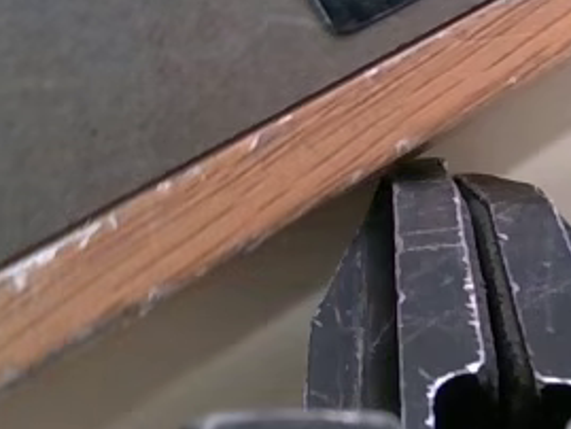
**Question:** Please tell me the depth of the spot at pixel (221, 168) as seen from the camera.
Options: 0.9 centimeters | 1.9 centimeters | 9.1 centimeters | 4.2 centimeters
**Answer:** 9.1 centimeters

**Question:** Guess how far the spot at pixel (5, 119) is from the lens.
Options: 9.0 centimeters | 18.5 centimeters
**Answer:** 9.0 centimeters

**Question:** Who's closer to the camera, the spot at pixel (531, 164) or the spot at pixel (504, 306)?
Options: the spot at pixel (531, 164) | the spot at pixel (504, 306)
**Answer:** the spot at pixel (504, 306)

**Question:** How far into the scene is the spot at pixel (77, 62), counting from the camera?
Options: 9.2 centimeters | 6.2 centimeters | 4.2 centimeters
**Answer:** 9.2 centimeters

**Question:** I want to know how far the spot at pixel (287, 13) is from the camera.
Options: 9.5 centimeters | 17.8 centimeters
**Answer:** 9.5 centimeters

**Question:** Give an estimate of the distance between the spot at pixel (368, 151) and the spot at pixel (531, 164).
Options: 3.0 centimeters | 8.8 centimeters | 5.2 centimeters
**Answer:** 3.0 centimeters

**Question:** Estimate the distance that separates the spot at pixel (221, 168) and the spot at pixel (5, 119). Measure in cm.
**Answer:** 2.3 centimeters

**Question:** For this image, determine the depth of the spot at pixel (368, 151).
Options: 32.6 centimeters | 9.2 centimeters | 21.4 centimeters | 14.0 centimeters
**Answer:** 9.2 centimeters

